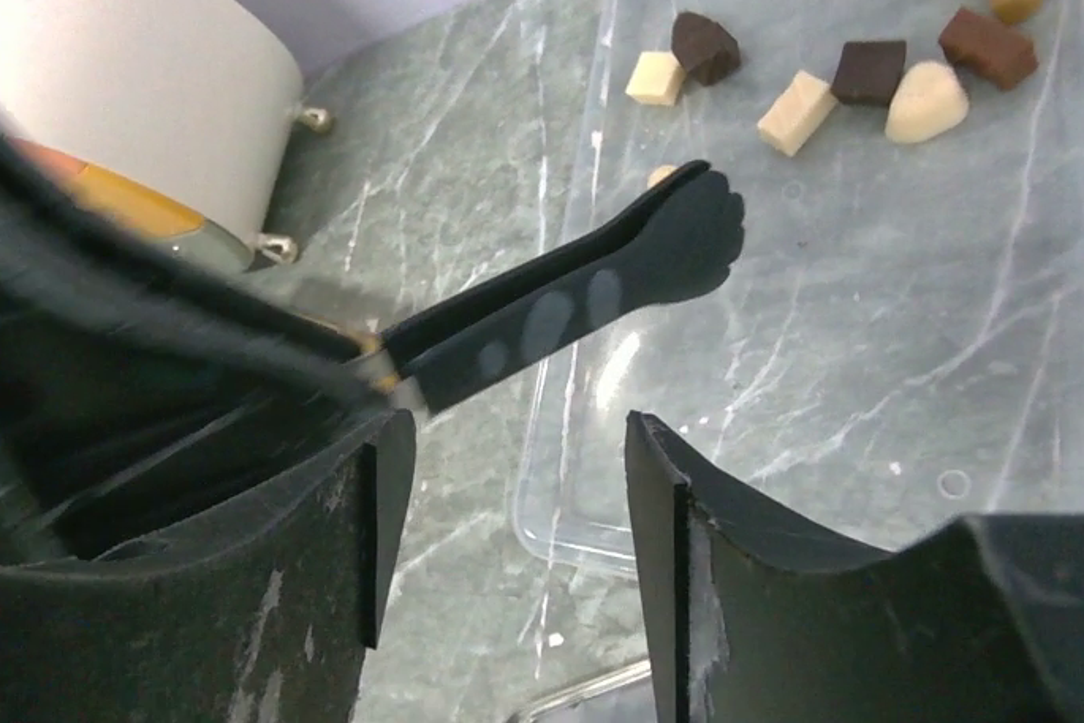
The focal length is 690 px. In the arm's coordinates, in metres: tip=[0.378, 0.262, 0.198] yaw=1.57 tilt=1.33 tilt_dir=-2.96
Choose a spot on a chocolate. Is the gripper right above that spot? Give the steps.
Chocolate: pixel (871, 68)
Where the gripper would land: (804, 523)
Error right in the image ≈ 0.066 m
Error up in the image ≈ 0.191 m
Image right, in the arm's axes = (cos(yaw), sin(yaw)) = (cos(1.57), sin(1.57)) = (0.001, 1.000)
Image up, in the arm's axes = (-sin(yaw), cos(yaw)) = (-1.000, 0.001)
Move = error right · image right + error up · image up = 0.066 · (0.001, 1.000) + 0.191 · (-1.000, 0.001) = (-0.191, 0.066) m
Goal = tip + move = (0.378, 0.262) + (-0.191, 0.066) = (0.187, 0.328) m
Length of the move = √((-0.191)² + 0.066²) = 0.202 m
Lined up (within 0.02 m)? 0.202 ≥ 0.02, so no
